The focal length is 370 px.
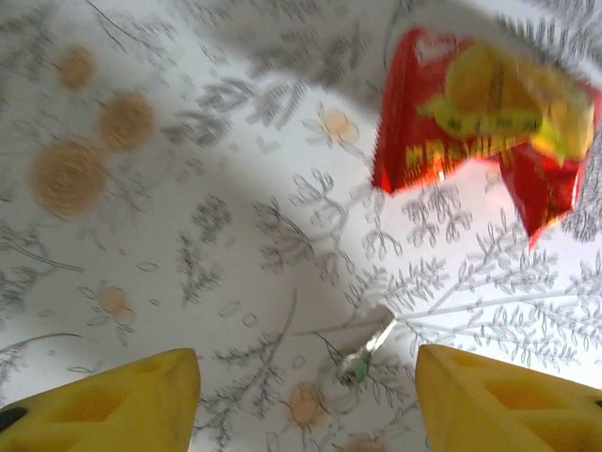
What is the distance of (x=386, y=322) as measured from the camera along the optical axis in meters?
0.17

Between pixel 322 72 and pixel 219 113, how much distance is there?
0.05m

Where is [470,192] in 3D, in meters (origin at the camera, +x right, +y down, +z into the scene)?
(0.077, -0.015, 0.169)

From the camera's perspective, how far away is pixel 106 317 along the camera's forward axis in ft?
0.59

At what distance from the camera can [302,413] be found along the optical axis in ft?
0.56

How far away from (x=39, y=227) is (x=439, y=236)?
197 millimetres

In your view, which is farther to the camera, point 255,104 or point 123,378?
point 255,104

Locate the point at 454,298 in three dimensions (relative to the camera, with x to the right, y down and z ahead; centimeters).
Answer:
(7.0, 3.3, 16.9)

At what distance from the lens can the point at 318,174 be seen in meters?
0.17

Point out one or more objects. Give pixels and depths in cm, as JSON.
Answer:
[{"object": "key", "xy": [365, 354], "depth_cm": 17.1}, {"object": "red snack packet", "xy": [480, 113], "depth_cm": 12.8}]

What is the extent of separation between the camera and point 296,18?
177mm

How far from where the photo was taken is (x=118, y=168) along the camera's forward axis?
7.14 inches

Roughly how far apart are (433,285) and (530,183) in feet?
0.20

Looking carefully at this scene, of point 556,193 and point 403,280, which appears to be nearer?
point 556,193

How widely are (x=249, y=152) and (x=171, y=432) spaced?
12.8 centimetres

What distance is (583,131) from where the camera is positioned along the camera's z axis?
0.423 ft

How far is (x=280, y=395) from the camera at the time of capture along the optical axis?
0.17 m

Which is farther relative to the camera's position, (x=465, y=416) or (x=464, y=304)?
(x=464, y=304)
